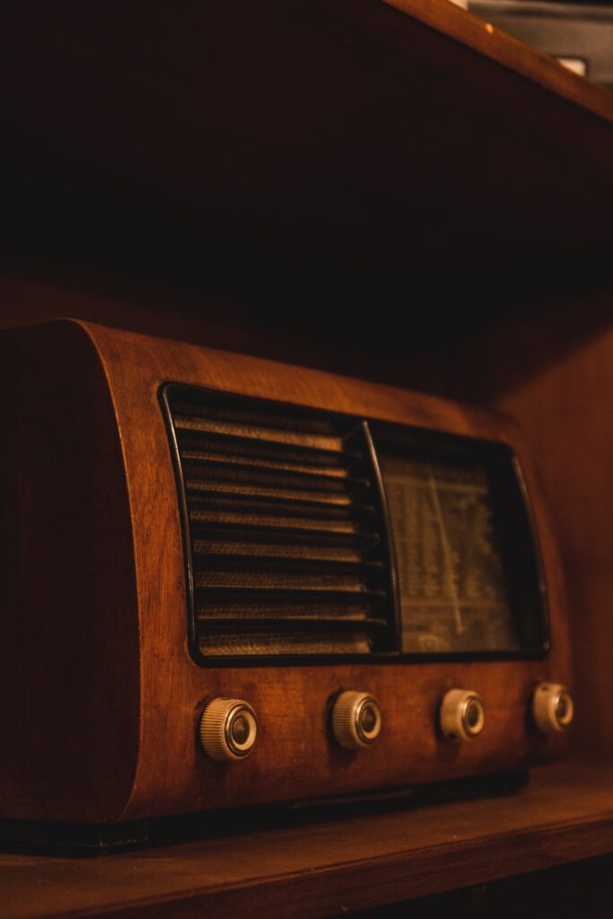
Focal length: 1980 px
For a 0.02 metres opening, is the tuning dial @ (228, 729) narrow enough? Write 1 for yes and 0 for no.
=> 0
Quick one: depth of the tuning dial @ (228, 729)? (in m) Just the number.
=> 1.11
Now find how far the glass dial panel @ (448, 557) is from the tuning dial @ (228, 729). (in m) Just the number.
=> 0.31
